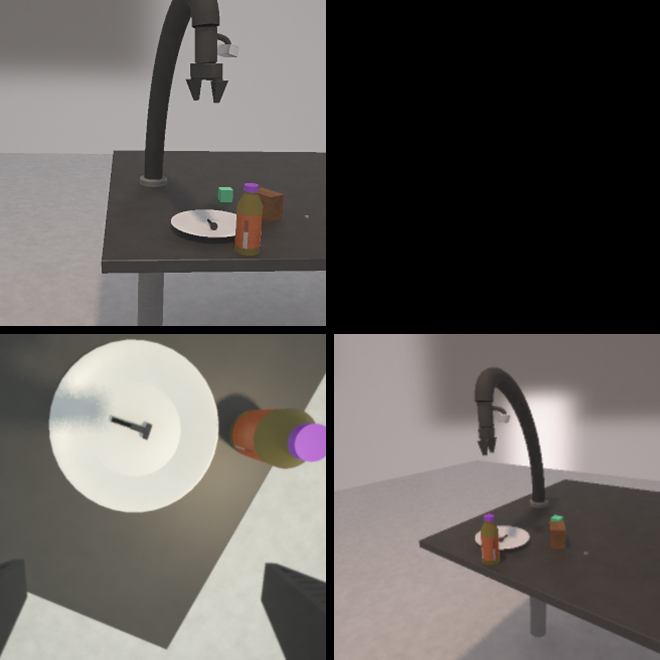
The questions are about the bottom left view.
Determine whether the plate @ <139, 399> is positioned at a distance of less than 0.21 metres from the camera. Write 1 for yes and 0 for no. 0
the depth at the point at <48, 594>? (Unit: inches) About 17.7 inches.
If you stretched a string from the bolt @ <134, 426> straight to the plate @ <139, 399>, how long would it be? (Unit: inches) About 1.3 inches.
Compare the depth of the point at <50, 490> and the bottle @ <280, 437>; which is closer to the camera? The bottle @ <280, 437>.
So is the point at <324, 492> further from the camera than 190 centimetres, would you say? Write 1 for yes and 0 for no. 0
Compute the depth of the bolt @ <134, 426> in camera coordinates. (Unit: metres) About 0.388 metres.
